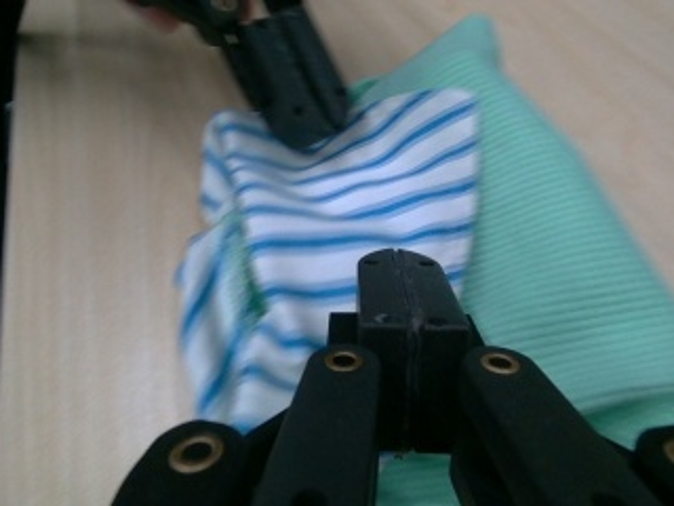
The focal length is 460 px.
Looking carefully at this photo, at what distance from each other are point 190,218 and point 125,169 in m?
0.048

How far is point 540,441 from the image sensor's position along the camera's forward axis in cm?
5.2

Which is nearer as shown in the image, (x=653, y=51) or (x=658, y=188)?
(x=658, y=188)

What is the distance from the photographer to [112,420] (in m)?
0.141

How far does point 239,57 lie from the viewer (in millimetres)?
162

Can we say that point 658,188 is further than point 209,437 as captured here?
Yes

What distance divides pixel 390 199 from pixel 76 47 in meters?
0.234

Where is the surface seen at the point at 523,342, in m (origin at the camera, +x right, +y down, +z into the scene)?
(0.047, 0.023, 0.114)

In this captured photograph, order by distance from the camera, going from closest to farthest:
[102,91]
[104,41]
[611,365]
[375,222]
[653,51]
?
[611,365] → [375,222] → [653,51] → [102,91] → [104,41]

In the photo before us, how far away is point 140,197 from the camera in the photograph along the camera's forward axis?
195 millimetres

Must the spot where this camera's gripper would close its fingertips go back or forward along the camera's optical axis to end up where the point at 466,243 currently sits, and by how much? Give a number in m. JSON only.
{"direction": "forward", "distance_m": 0.021}

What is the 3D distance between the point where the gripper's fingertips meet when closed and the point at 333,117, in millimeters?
75

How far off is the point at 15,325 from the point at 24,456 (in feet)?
0.162

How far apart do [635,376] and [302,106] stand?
0.413ft

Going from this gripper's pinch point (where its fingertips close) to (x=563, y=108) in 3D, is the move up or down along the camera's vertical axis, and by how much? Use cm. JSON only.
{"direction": "up", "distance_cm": 6.9}

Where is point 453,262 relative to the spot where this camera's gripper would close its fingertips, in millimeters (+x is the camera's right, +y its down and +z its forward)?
(21, -4, 16)

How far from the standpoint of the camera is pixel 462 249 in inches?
5.13

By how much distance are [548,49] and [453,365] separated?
206 mm

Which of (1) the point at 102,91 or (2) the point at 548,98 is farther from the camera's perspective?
(1) the point at 102,91

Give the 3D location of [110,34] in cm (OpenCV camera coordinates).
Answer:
(-13.6, -13.1, 27.7)

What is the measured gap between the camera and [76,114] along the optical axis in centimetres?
23.4

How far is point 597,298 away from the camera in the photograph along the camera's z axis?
4.59 inches

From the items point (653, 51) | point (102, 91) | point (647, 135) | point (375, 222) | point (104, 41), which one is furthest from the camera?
point (104, 41)

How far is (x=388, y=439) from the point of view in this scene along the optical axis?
0.076 metres

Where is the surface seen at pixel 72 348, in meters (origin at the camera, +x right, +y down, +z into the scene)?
(-0.090, 0.033, 0.157)

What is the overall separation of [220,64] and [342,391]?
0.743 ft

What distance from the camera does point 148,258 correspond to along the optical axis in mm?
176
